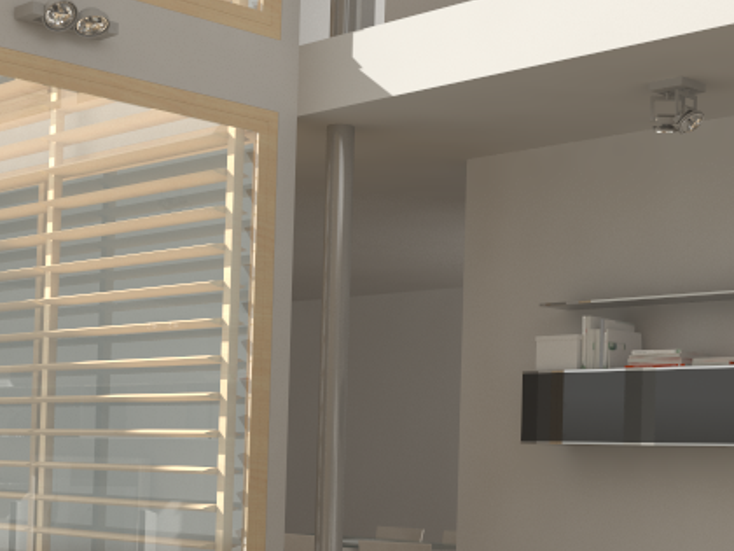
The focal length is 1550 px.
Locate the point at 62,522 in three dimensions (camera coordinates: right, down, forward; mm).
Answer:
(-1131, 914, 5732)

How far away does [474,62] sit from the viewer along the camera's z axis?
5.92 meters

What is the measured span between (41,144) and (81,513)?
1368mm

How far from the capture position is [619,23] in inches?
214

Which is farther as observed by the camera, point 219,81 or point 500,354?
point 500,354

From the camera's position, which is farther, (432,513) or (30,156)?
(432,513)

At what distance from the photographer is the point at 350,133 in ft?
22.2

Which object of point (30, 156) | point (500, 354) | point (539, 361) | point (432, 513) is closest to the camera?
point (30, 156)

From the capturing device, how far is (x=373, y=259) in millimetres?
11140

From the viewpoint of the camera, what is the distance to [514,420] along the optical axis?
7035 millimetres

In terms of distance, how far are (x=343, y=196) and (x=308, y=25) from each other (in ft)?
13.8

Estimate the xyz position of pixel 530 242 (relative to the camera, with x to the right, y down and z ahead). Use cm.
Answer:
(74, -15, 708)

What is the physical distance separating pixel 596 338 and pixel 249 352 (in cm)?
144

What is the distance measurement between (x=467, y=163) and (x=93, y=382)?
236cm

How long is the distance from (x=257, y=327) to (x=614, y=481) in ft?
5.44

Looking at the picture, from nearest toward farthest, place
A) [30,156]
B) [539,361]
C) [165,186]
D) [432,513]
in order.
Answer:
[30,156], [165,186], [539,361], [432,513]

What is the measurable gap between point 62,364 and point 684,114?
2.48 m

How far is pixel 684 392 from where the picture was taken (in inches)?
237

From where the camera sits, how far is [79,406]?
5822 millimetres

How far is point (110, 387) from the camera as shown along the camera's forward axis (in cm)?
593

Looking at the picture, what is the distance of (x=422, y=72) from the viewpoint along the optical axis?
6.13 metres

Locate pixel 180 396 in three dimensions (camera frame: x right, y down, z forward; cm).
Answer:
(-73, 48, 614)

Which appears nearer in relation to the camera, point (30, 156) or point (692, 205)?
point (30, 156)
